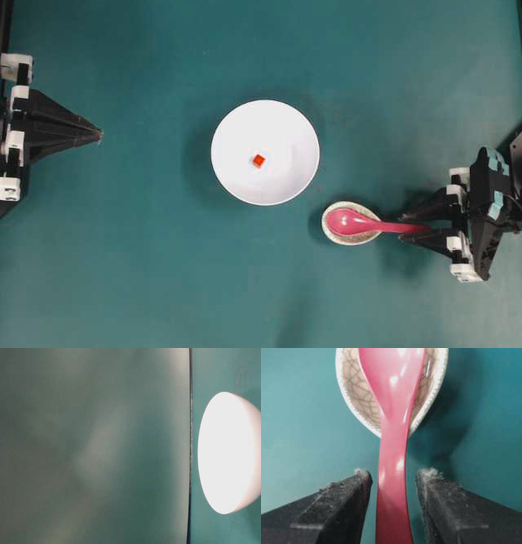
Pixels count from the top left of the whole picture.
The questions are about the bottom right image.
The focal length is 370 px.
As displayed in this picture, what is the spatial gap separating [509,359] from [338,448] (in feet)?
0.361

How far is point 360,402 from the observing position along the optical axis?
209 mm

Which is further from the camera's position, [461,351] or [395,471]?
[461,351]

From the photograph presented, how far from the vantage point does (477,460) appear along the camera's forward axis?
19.4cm

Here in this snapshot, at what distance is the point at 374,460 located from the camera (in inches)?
8.31

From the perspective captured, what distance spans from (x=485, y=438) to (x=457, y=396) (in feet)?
0.101

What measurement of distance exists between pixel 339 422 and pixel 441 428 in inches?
2.49

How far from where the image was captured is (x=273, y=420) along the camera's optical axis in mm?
244

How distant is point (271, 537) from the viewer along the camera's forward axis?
0.088 meters

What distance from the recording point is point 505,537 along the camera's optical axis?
0.285 ft

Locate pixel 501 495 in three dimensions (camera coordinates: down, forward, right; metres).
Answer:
(0.024, 0.183, 0.054)

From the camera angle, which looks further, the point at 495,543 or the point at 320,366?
the point at 320,366

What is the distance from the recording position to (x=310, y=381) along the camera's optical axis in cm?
24.9

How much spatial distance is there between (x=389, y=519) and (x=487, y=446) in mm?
67

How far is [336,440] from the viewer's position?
0.735ft

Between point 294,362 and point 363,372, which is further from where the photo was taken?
point 294,362

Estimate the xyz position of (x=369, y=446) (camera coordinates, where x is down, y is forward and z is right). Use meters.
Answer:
(0.001, 0.216, -0.013)
